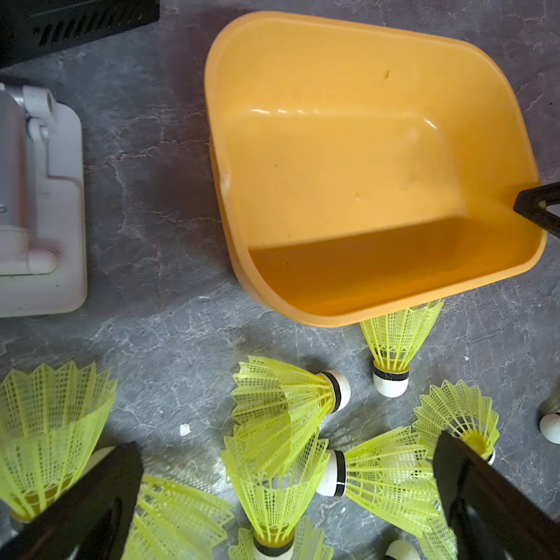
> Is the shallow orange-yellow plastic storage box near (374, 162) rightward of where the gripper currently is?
Yes.
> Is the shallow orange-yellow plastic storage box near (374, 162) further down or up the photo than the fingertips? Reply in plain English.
In the photo, the shallow orange-yellow plastic storage box near (374, 162) appears further up.
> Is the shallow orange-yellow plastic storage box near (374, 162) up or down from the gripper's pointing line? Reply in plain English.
You'd move up.
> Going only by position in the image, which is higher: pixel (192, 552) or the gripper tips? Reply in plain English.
The gripper tips are higher in the image.
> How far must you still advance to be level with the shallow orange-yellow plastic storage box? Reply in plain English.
Around 21.1 cm forward.
